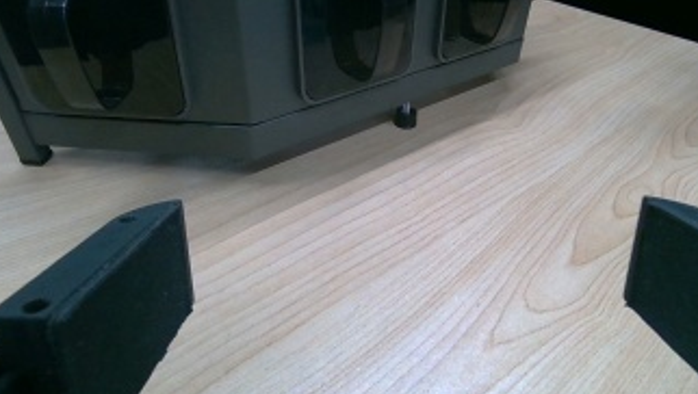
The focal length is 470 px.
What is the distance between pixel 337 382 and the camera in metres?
0.146

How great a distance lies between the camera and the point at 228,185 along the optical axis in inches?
8.86

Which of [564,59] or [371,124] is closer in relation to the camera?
[371,124]

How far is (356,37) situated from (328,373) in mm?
138

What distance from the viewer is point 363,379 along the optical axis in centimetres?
14.7

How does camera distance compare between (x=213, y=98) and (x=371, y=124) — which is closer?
(x=213, y=98)

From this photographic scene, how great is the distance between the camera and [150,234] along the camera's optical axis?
7.9 centimetres

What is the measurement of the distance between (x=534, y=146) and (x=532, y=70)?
12.5 centimetres

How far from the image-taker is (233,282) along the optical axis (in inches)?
6.95

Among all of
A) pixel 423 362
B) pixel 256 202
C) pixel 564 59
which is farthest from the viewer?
pixel 564 59

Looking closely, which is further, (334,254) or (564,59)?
(564,59)

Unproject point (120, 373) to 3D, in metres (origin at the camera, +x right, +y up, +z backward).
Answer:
(-0.033, -0.026, -0.070)

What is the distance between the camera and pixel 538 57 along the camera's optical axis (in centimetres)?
39.1

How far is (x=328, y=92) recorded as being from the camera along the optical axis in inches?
8.74

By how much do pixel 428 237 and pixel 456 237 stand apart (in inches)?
0.49

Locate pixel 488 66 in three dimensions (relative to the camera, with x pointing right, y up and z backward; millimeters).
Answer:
(93, 87, -308)

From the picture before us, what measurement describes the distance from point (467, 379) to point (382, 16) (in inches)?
5.63

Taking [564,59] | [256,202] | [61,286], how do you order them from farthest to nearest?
[564,59] → [256,202] → [61,286]

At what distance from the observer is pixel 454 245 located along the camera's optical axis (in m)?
0.198

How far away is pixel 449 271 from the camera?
186 mm

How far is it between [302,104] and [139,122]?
73 mm

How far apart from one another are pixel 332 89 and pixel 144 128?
3.45 inches

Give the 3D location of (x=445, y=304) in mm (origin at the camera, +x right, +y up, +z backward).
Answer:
(35, -39, -172)
